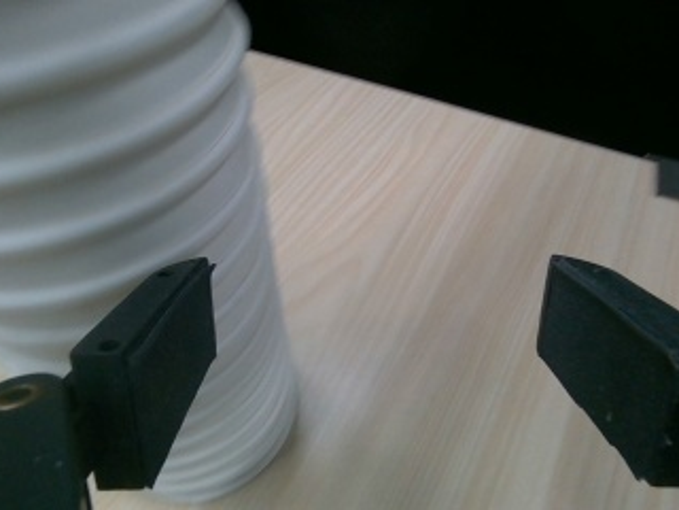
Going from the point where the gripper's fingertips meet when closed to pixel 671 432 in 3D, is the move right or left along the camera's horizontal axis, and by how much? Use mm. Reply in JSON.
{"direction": "right", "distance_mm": 40}

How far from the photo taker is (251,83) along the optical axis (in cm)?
43.0

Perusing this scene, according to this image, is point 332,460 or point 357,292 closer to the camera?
point 332,460

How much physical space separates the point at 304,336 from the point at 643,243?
0.22 meters

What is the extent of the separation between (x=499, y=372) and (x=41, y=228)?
20.7 cm

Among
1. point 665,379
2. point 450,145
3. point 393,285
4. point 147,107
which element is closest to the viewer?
point 665,379

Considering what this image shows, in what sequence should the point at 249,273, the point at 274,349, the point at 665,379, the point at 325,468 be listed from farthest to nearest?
the point at 325,468 → the point at 274,349 → the point at 249,273 → the point at 665,379

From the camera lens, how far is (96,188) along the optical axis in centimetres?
8.7

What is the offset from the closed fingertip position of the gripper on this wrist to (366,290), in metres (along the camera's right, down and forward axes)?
(0.007, 0.012, 0.151)

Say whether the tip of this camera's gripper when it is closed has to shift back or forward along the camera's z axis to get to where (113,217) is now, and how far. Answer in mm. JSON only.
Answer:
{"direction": "back", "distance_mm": 22}

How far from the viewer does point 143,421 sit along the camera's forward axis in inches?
2.63

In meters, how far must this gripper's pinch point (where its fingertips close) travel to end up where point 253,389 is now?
0.07

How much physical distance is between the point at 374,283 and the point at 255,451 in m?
0.12

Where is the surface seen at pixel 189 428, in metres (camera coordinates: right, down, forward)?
(-0.046, 0.053, 0.141)

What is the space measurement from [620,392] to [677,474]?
1.3cm

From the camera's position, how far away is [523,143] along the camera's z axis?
36.2 centimetres

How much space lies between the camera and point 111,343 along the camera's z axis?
66 millimetres

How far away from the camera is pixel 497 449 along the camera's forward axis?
20.4 cm

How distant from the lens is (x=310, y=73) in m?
0.44

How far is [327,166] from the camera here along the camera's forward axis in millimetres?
342

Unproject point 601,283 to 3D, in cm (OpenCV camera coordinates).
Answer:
(4.8, 0.5, 8.4)

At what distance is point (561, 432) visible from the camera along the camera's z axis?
0.684 feet

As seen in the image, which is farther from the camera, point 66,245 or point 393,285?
point 393,285

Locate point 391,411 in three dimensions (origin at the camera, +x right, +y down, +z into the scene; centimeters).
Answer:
(2.4, 7.3, 21.6)

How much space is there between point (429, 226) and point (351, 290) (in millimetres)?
73

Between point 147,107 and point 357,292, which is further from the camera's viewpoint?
point 357,292

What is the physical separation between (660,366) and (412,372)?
16.8cm
